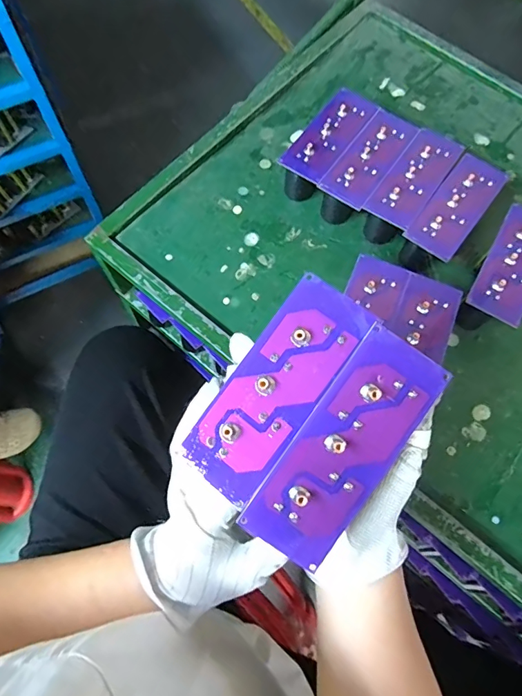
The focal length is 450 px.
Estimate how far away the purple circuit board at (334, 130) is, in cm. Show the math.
Edges: (359, 96), (296, 175)
Actual span ≈ 11.6 cm
Span in the image = sqrt((359 - 296)^2 + (175 - 96)^2) = 101 px
Depth = focal length * actual span / span in the image = 450 * 11.6 / 101 = 51.7 cm
